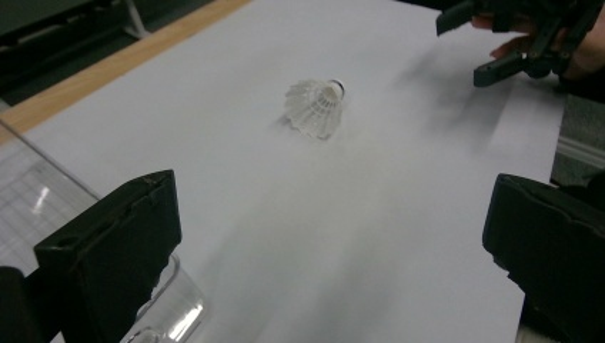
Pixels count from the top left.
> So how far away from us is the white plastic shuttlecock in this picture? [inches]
Roughly 13.4 inches.
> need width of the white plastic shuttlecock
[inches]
I'd say 2.4 inches.
